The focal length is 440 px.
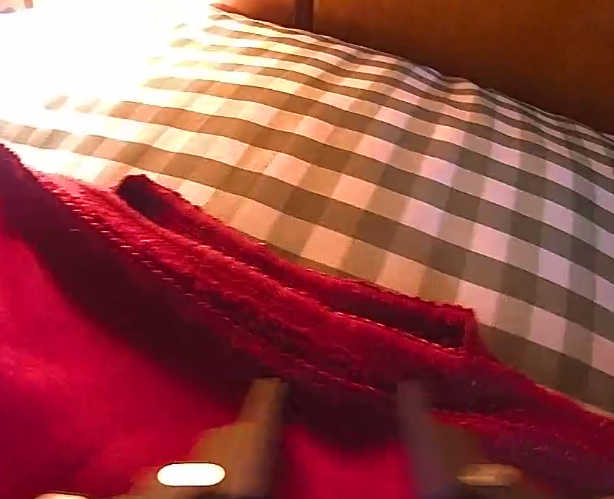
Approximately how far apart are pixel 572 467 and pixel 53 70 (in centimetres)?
35.4

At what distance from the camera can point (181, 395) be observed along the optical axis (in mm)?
106

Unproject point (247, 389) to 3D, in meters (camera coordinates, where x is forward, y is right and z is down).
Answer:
(0.108, -0.015, 0.035)

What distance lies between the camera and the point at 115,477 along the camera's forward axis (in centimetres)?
8.8

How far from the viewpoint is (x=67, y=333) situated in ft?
0.371

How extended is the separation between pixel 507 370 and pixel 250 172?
0.127m

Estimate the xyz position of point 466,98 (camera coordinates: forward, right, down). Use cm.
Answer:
(24.4, 9.4, -9.3)

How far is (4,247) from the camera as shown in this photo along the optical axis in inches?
5.02

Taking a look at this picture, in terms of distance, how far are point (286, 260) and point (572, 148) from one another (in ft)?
0.589

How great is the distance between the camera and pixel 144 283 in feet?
0.395

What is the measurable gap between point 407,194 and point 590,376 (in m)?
0.103

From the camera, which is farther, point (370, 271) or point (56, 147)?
point (56, 147)

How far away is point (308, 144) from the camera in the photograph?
197 mm

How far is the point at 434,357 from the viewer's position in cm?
11.3

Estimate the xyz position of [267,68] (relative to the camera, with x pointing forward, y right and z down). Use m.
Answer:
(0.245, -0.024, -0.106)

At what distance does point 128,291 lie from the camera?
0.120 metres

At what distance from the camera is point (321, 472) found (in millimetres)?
95

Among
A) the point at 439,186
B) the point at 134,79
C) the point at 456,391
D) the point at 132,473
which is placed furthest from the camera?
the point at 134,79

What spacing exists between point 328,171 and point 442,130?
0.225ft

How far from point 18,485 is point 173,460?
1.75 inches

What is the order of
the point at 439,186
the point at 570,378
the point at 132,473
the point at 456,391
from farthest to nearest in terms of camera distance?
the point at 439,186, the point at 570,378, the point at 456,391, the point at 132,473

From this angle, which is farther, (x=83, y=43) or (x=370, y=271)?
(x=83, y=43)

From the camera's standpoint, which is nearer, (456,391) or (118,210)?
(456,391)
